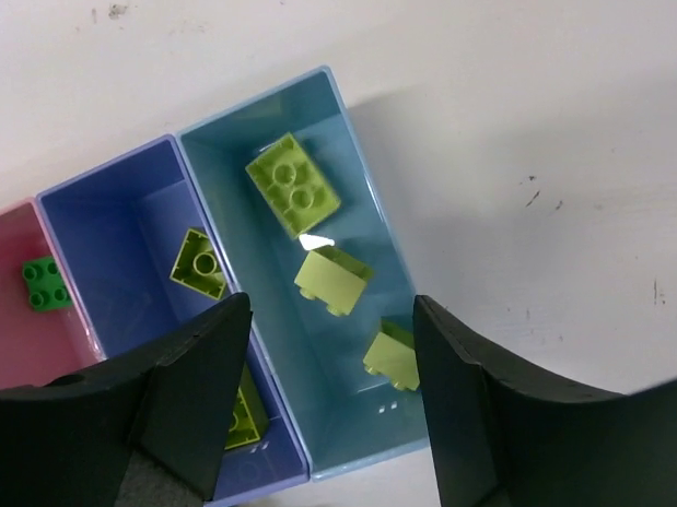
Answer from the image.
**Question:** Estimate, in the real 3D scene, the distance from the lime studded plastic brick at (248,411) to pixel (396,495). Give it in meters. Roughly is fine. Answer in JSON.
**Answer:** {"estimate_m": 0.11}

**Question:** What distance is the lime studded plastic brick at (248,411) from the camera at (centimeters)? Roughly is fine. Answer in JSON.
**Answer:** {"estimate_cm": 24}

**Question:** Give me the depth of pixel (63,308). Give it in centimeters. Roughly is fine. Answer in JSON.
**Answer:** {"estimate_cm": 28}

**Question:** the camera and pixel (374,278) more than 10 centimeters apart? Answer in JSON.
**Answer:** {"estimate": true}

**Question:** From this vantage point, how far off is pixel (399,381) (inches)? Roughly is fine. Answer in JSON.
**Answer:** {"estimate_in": 9}

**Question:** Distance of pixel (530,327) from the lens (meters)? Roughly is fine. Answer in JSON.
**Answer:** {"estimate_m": 0.24}

